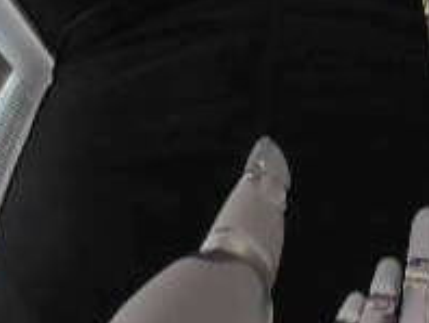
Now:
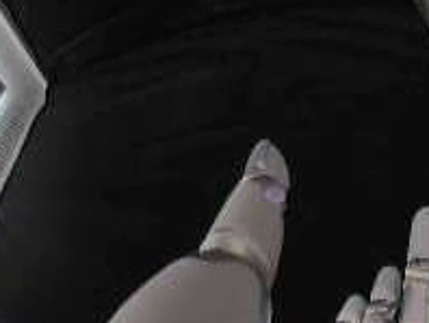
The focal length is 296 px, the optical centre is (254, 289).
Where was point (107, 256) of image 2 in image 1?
[121, 227]
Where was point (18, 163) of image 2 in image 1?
[28, 141]
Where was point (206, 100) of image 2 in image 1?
[216, 72]
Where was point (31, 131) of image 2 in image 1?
[41, 107]
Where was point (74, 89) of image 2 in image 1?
[82, 65]
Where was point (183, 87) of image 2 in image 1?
[192, 59]
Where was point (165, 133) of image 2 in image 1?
[176, 105]
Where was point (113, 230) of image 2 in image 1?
[127, 202]
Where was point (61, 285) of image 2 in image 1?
[76, 257]
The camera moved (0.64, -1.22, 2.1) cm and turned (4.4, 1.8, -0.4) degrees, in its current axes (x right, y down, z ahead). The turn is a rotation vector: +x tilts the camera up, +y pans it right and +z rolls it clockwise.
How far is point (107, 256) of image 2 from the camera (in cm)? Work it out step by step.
In image 1: (121, 227)
Lens distortion: too large to triangulate
Estimated depth ≈ 79.5 cm
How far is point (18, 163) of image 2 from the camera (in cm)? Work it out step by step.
In image 1: (28, 141)
Lens distortion: too large to triangulate
Estimated depth ≈ 108.6 cm
